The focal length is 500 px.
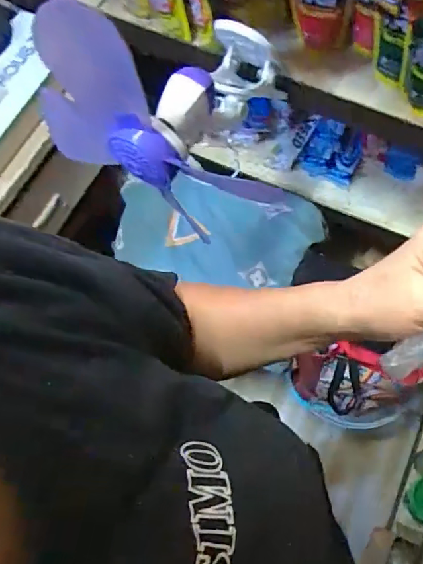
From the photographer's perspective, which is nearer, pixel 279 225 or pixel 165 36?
pixel 165 36

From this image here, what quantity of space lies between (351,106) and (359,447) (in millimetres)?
903

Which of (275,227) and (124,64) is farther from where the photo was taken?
(275,227)

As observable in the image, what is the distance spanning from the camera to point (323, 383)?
35.83 inches

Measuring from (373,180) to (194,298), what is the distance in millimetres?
683

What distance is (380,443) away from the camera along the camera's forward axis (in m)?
1.216

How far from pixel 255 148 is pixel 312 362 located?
1.507ft

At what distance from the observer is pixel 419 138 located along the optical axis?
0.894 meters

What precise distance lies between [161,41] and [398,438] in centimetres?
102.2

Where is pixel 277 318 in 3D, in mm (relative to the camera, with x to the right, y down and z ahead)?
(48, 26, 339)

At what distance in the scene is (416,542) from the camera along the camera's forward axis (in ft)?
2.916

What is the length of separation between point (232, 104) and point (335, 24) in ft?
0.607

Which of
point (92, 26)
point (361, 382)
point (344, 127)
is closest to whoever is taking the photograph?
point (92, 26)

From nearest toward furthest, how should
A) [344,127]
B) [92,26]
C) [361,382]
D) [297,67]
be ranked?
[92,26]
[297,67]
[361,382]
[344,127]

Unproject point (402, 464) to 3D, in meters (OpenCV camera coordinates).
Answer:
(0.488, 0.466, 1.172)

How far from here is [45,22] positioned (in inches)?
17.68

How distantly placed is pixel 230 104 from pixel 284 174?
0.362m

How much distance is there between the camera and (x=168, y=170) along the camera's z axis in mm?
538

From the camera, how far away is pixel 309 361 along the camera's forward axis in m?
0.899

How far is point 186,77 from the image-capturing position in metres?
0.552

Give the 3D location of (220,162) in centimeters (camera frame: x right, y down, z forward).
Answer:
(3.3, -25.2, 108.9)

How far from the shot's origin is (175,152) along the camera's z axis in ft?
1.739

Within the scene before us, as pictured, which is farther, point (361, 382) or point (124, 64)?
point (361, 382)
